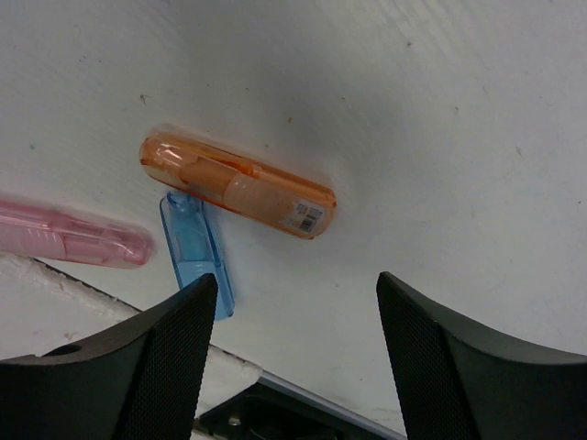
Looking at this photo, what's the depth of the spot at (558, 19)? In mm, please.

Somewhere near 126 millimeters.

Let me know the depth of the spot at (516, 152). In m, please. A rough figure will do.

Estimated at 0.16 meters.

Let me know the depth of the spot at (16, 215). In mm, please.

Around 162 millimeters.

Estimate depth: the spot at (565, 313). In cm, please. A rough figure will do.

I'd estimate 24 centimeters.

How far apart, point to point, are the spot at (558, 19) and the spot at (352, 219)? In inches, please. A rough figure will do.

About 4 inches.

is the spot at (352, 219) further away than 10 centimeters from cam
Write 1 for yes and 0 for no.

1

